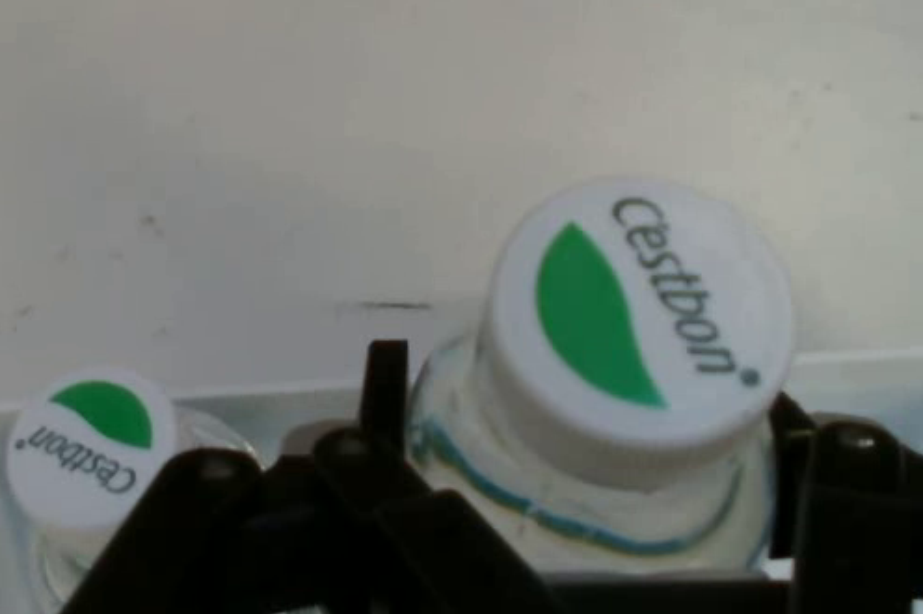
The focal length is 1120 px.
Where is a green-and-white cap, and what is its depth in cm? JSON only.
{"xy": [90, 443], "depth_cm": 20.5}
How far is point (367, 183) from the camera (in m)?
0.46
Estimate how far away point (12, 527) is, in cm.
35.6
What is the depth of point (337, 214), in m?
0.45
